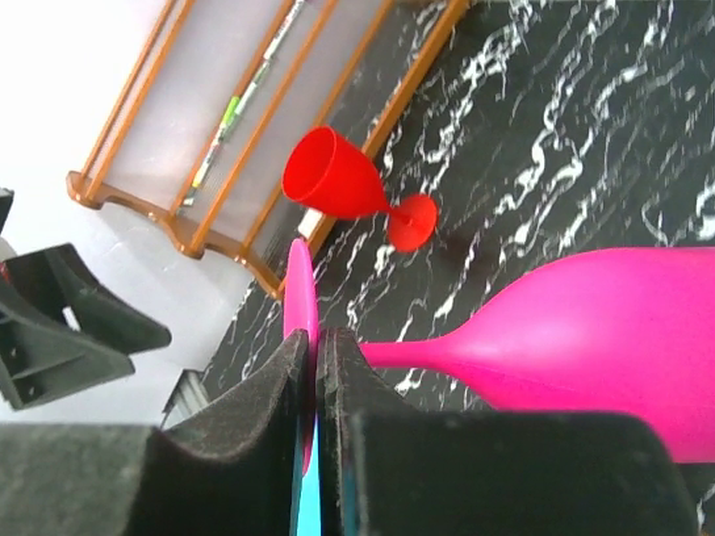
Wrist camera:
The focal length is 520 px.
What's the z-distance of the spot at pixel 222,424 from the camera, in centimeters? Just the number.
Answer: 7.7
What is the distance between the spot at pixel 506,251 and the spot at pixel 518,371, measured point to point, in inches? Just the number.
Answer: 14.9
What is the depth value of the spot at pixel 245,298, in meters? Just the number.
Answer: 0.857
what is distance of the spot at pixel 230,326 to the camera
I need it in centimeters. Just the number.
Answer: 86.7
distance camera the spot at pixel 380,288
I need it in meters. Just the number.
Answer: 0.637
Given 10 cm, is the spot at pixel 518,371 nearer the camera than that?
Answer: No.
